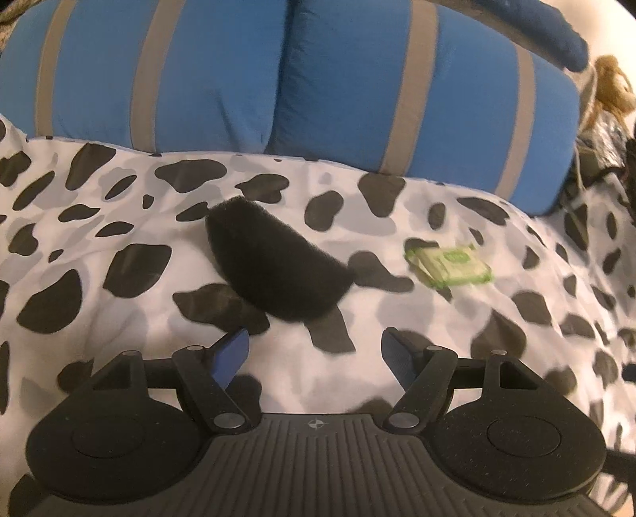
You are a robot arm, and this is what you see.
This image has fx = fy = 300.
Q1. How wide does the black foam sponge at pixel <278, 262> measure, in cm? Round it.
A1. 7

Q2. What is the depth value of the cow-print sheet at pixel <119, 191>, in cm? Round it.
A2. 33

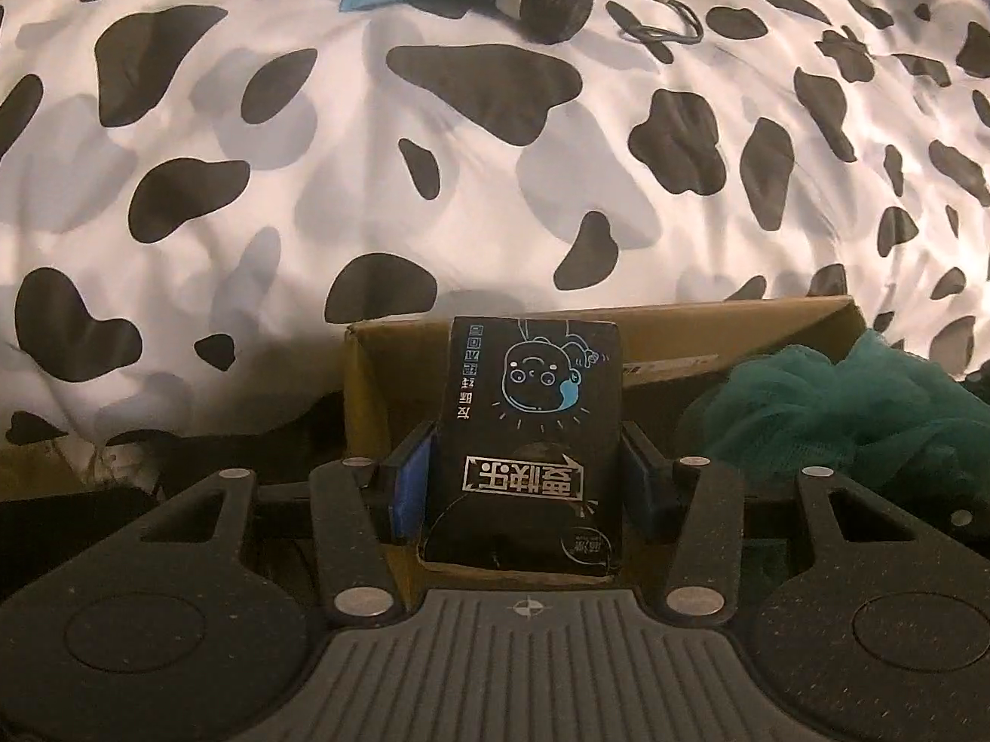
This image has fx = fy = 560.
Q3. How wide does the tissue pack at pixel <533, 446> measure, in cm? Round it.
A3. 5

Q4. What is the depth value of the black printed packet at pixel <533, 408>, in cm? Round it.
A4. 14

